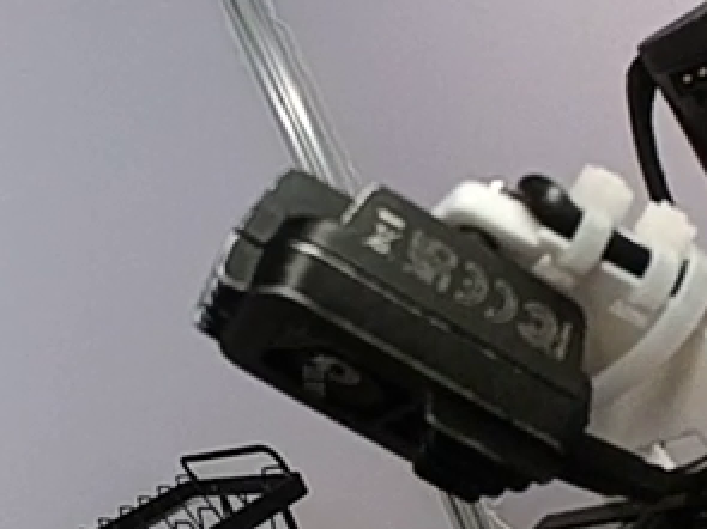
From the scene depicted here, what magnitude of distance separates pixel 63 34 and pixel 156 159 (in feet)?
0.56

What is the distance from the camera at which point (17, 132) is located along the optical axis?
0.74 m

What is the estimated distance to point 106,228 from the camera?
30.53 inches

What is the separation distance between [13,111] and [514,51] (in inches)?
19.24

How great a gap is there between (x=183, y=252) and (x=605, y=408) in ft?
2.41

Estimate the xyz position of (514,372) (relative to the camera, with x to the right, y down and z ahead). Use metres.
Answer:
(0.020, 0.013, 0.098)

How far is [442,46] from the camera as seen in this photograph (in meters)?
0.78

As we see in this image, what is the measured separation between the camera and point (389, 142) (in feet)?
2.87

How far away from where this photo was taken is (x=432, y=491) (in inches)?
37.43

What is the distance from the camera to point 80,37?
80.6 centimetres

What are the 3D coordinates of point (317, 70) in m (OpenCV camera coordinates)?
(-0.041, -0.224, 0.914)

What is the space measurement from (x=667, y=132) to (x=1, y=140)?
0.61 metres

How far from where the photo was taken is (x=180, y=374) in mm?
785

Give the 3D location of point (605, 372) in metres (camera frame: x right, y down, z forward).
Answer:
(0.036, 0.015, 0.111)

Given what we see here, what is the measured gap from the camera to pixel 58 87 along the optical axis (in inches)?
30.59

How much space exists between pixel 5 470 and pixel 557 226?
666 mm

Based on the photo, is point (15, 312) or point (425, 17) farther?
point (425, 17)

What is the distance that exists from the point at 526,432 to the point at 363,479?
2.701 feet

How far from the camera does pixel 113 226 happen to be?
2.562ft

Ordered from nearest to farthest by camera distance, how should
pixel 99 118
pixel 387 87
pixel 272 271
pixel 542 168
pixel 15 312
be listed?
pixel 272 271 → pixel 15 312 → pixel 542 168 → pixel 99 118 → pixel 387 87

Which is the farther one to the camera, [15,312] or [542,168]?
[542,168]

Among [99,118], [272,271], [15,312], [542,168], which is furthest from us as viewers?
[99,118]

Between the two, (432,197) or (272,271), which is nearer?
(272,271)
